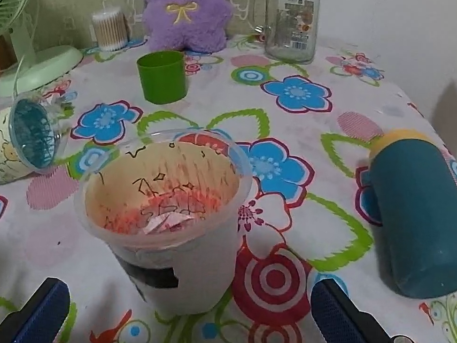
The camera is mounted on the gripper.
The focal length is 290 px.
What's the minimum gripper opening that fits around the green cup? Use metres.
0.047 m.
I want the one farther from the camera, the green cup or the teal bottle.
The green cup.
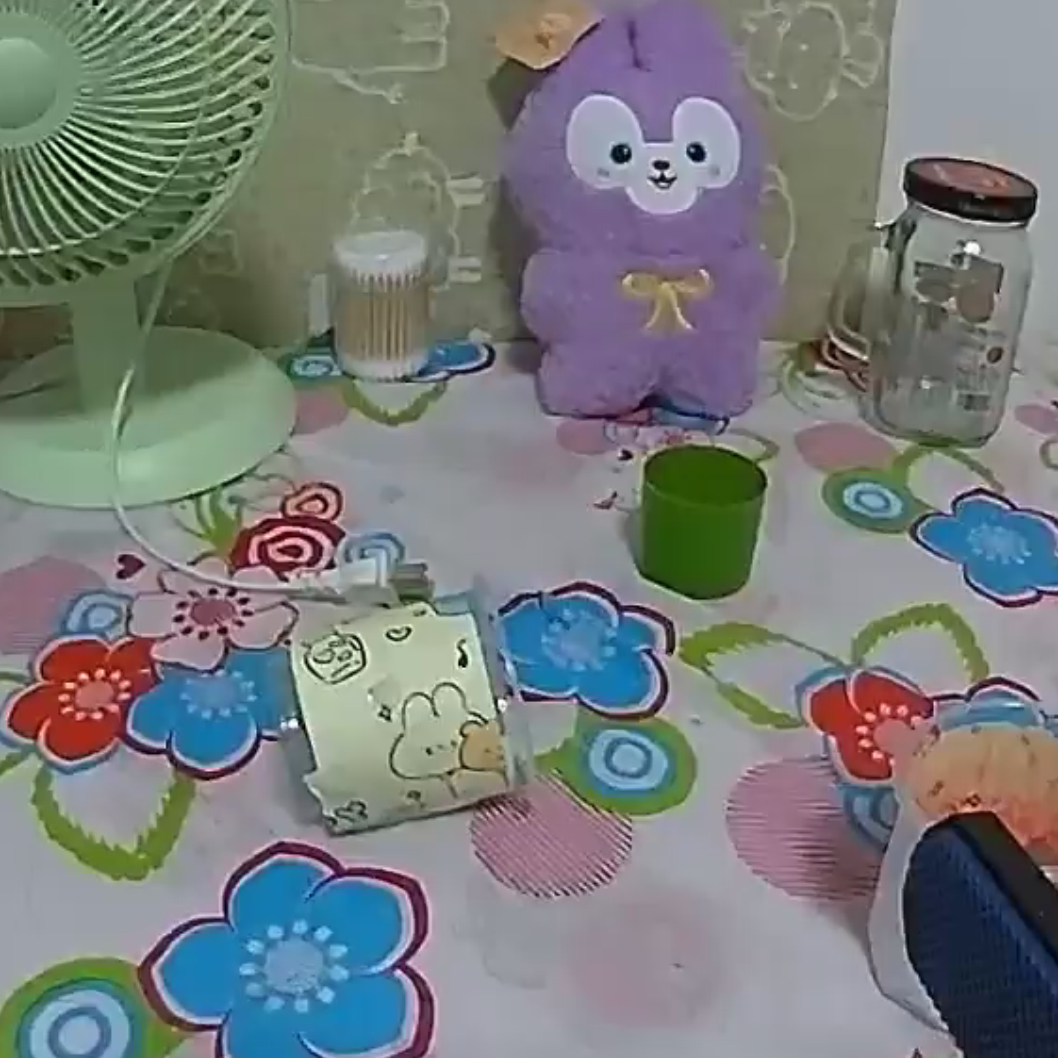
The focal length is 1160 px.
I want the one farther from the camera, the green cup or the green fan.
The green cup.
